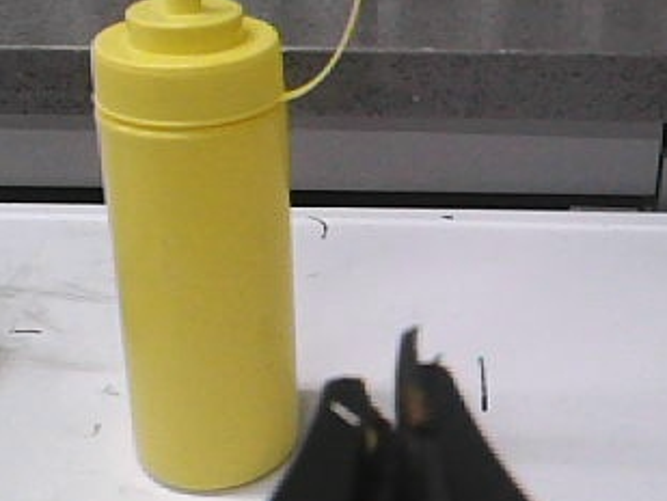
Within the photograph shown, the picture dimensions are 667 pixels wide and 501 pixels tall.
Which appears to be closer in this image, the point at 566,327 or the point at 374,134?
the point at 566,327

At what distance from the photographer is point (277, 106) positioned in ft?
1.142

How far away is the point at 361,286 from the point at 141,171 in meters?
0.210

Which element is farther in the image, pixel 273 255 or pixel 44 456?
pixel 44 456

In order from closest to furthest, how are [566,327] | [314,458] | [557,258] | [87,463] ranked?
[314,458], [87,463], [566,327], [557,258]

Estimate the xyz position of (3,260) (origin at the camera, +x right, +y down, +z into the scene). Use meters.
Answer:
(-0.170, 0.004, 0.559)

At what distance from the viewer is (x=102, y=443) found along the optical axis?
16.77 inches

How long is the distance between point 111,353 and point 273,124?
17.8 centimetres

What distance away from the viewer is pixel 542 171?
1.953ft

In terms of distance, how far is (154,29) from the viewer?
327mm

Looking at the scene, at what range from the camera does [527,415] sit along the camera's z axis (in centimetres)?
43.5

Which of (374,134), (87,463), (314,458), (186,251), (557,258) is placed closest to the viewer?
(314,458)

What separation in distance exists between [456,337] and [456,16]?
216mm

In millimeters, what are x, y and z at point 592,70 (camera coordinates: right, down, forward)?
(136, -94, 547)

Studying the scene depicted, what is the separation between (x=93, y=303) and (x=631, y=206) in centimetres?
30.1

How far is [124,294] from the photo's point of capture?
372mm

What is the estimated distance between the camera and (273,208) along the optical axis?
1.178 feet

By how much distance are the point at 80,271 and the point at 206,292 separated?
8.28 inches

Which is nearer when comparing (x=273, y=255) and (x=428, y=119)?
(x=273, y=255)

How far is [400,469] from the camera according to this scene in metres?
0.093

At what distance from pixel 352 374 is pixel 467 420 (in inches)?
14.35

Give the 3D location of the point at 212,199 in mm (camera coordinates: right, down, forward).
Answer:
(-39, -16, 340)

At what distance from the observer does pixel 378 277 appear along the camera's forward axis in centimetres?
53.5
